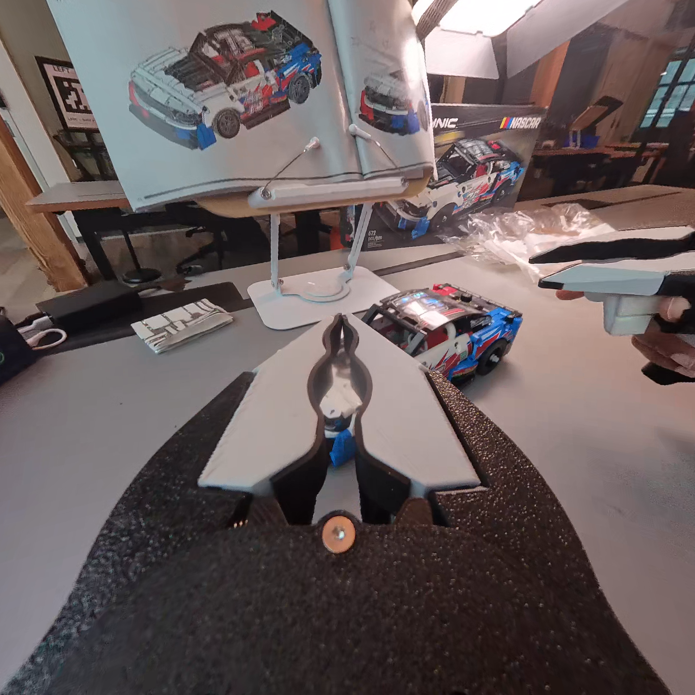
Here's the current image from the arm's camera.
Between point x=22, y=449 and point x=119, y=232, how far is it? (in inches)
Straight line: 153.1 in.

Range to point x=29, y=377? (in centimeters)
I'd estimate 31.7 cm.

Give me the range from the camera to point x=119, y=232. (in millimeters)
It's about 3162 mm away.

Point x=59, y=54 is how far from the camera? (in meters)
The camera is 2.401 m from point x=59, y=54.

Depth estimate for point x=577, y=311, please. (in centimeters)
Roughly 44.1 cm from the viewpoint.

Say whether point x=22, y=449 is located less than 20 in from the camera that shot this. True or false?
true

